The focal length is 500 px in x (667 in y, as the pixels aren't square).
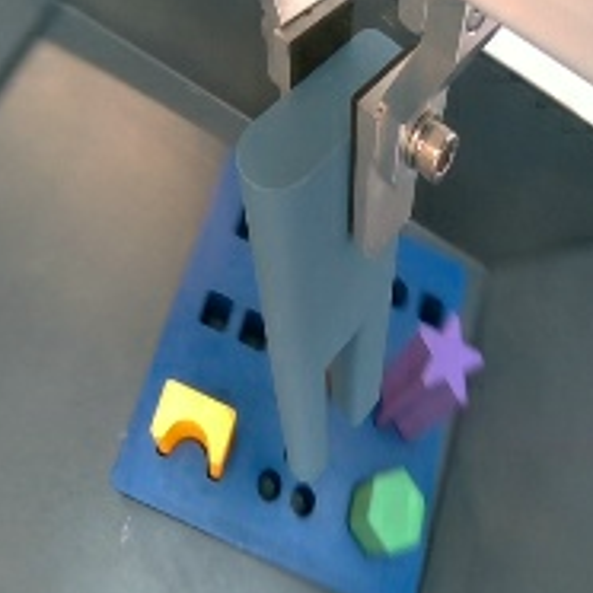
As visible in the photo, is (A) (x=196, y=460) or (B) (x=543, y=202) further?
(B) (x=543, y=202)

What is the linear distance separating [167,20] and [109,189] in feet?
0.446

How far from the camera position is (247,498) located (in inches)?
14.40

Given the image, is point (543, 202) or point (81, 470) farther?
point (543, 202)

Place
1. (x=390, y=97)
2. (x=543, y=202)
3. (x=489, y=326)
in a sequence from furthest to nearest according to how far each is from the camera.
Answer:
(x=489, y=326), (x=543, y=202), (x=390, y=97)

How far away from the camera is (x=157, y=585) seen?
1.271 ft

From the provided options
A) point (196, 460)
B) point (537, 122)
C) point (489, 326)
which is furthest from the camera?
point (489, 326)

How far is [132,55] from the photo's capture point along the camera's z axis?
515 mm

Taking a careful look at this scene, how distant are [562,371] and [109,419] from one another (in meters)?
0.378

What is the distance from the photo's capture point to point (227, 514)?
361 mm

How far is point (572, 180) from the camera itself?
0.417m

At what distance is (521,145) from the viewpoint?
16.49 inches

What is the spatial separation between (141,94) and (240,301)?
0.214 meters

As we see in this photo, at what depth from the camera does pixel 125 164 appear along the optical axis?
1.577 ft

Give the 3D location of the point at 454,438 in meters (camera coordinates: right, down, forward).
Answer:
(0.144, 0.097, 0.447)

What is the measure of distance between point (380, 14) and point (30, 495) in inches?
15.76

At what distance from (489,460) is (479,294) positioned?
0.446ft

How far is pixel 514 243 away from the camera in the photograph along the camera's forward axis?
0.478 m

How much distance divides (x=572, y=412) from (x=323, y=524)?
21.1cm

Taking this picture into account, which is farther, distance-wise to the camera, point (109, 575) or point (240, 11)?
point (240, 11)

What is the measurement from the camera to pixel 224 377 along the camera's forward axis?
15.28 inches

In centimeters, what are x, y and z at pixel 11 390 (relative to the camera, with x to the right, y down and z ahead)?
(-22.9, 5.7, 41.1)

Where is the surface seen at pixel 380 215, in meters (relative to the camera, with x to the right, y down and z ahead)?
(0.024, -0.017, 0.141)
